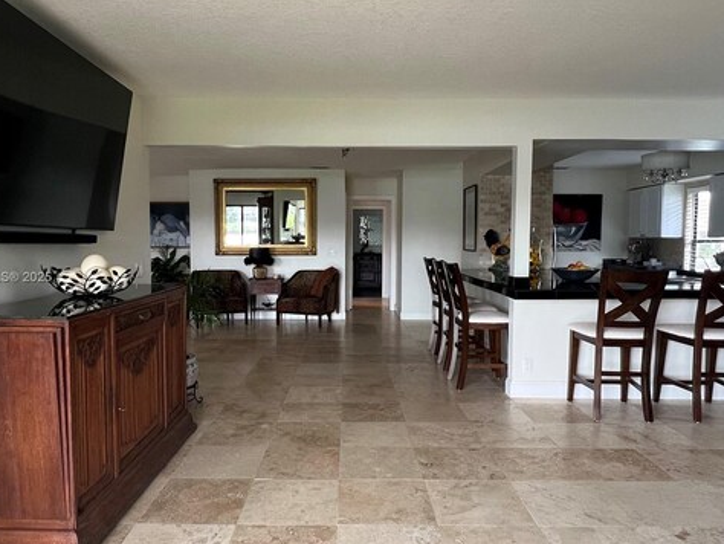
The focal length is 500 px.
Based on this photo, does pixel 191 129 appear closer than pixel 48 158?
No

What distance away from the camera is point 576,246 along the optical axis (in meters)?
8.40

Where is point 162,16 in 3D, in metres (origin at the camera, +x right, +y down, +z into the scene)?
(-0.96, -1.23, 2.40)

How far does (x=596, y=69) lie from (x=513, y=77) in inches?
19.4

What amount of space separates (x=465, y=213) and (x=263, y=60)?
4.75 metres

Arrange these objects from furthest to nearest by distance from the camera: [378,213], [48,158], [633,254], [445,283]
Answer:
[378,213]
[633,254]
[445,283]
[48,158]

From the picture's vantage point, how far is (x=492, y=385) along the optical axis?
4.27m

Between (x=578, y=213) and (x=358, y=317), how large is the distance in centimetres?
399

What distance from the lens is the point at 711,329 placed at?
3.58 metres

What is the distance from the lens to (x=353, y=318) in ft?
26.0

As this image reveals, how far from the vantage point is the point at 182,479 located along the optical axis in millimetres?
2496

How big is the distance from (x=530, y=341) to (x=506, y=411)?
0.66m

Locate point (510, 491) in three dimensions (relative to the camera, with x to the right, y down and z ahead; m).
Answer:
(0.72, 1.06, 2.44)

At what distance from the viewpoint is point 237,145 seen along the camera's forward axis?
398 cm

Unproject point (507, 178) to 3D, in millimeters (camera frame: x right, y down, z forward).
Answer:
(1787, -1154, 6245)

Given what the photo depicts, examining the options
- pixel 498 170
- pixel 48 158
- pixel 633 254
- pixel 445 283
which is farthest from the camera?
pixel 633 254

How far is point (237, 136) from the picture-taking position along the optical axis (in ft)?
12.8

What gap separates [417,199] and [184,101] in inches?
182

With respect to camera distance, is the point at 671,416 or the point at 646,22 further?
the point at 671,416

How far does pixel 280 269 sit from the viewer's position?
313 inches

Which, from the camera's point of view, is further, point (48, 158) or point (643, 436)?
point (643, 436)

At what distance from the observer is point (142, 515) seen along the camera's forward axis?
2156 mm

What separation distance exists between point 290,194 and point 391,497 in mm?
6112
